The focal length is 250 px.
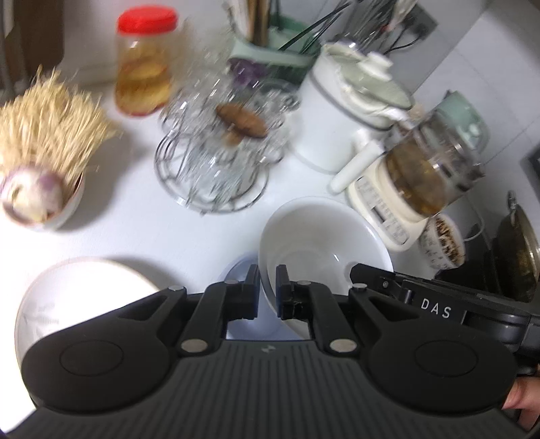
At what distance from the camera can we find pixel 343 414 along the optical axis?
37 millimetres

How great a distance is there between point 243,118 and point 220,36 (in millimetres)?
199

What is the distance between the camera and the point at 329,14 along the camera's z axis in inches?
14.37

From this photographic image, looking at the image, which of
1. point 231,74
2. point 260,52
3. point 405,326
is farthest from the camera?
point 260,52

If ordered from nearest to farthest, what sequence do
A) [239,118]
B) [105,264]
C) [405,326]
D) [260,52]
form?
[405,326] → [105,264] → [239,118] → [260,52]

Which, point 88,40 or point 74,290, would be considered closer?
point 74,290

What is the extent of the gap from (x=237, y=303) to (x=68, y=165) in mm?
231

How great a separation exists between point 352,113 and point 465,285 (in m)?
0.500

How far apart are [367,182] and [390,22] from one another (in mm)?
331

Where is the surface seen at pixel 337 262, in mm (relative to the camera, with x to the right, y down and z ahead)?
(58, 43, 209)

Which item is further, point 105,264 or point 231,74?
point 231,74

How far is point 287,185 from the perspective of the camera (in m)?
0.403

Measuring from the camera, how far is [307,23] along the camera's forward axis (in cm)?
42.0

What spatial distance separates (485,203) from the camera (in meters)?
0.685

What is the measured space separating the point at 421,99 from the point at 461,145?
2.268 feet

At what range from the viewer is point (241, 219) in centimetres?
34.2

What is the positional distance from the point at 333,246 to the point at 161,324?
0.165 metres

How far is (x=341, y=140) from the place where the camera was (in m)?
0.378

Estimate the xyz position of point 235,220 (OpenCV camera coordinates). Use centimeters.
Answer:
(-4.5, 1.0, 33.7)

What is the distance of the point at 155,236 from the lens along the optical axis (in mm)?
283

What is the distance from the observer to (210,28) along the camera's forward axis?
321mm

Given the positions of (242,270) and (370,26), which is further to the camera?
(370,26)

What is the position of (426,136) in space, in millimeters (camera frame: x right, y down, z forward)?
(256, -123, 343)
